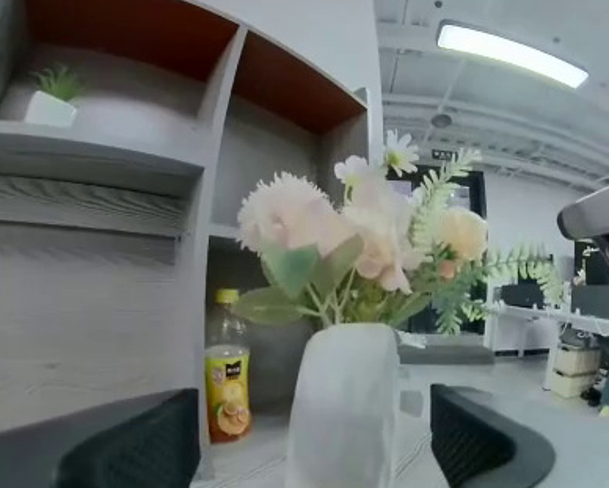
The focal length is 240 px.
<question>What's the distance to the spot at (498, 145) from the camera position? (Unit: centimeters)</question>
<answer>roughly 259.3 cm</answer>
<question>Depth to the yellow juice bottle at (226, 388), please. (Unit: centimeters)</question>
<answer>roughly 26.8 cm</answer>
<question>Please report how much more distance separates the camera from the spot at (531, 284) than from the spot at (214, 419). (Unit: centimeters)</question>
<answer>roughly 174.1 cm</answer>
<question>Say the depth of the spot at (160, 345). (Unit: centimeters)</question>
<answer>roughly 29.0 cm</answer>
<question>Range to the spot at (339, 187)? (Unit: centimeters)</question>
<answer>roughly 44.2 cm</answer>
